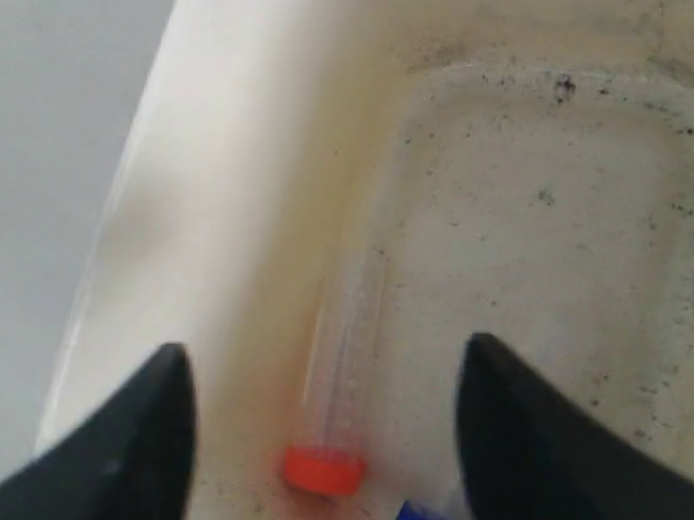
Camera distance of the surface at (466, 252) (millimetres)? Leave out the unit.
Answer: 292
Compute the depth of the surface at (427, 324) in camera coordinates. Measure in millimetres. Leave out the unit.
Answer: 295
Could you estimate how far the surface at (94, 156) is from the camera (millimetres)? Leave out the unit.
Answer: 415
Is the surface at (356, 258) more distant from the camera than 600 millimeters?
Answer: No
